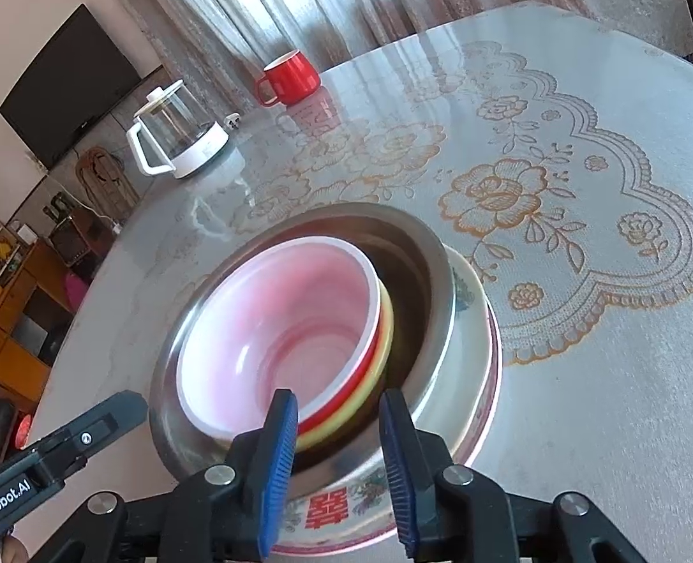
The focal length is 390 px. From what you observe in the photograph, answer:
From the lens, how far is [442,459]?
8.5 cm

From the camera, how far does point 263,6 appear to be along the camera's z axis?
55.00 inches

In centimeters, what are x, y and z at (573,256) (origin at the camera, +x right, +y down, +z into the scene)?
(13.8, -1.6, 21.0)

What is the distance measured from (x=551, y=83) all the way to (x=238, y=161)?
467mm

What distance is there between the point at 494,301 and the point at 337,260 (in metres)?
0.096

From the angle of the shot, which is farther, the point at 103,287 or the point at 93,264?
the point at 93,264

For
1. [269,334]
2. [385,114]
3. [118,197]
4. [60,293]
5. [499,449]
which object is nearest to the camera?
[499,449]

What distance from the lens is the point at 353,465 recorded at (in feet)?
0.419

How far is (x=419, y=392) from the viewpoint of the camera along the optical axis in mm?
135

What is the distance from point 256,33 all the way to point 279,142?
1.346 m

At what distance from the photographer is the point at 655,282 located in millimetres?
170

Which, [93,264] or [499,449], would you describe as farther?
[93,264]

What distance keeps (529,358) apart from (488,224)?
10.9 centimetres

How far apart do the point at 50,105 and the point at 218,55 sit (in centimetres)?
111.4

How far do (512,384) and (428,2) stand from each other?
1.765 meters

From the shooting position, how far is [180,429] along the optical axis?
17.2cm

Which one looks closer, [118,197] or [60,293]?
[118,197]

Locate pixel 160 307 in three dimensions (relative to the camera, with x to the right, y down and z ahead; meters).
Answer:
(-0.208, 0.028, 0.403)

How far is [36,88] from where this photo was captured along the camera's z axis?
1.525 metres

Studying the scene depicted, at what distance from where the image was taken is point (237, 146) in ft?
2.141

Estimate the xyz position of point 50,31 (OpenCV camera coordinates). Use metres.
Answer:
(-1.571, -1.369, 1.321)

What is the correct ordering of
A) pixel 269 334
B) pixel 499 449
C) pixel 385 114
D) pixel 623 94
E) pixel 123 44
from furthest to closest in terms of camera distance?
pixel 123 44
pixel 385 114
pixel 623 94
pixel 269 334
pixel 499 449

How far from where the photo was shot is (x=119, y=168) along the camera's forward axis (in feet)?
6.547
